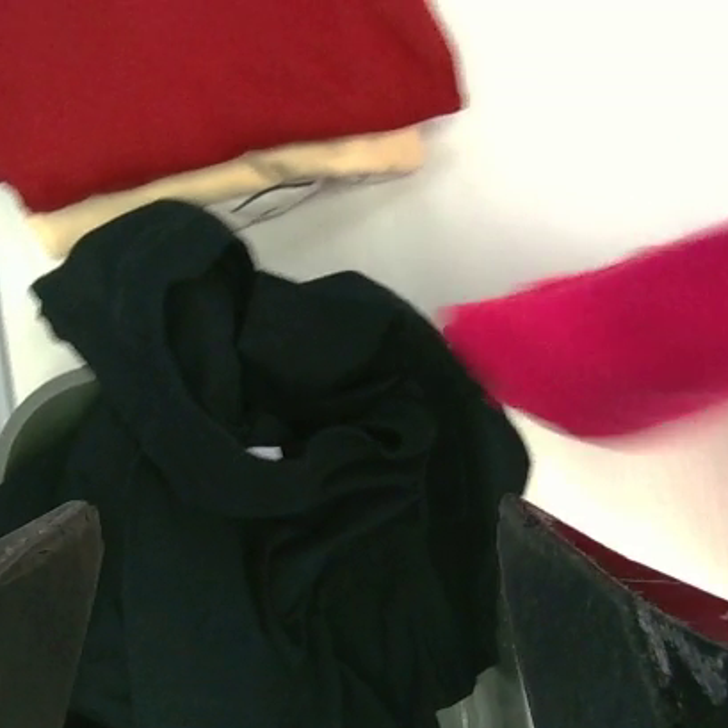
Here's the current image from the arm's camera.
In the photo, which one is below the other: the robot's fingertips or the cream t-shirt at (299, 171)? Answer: the robot's fingertips
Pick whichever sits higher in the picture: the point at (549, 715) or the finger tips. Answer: the finger tips
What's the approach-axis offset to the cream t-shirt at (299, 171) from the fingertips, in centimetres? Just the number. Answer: 25.4
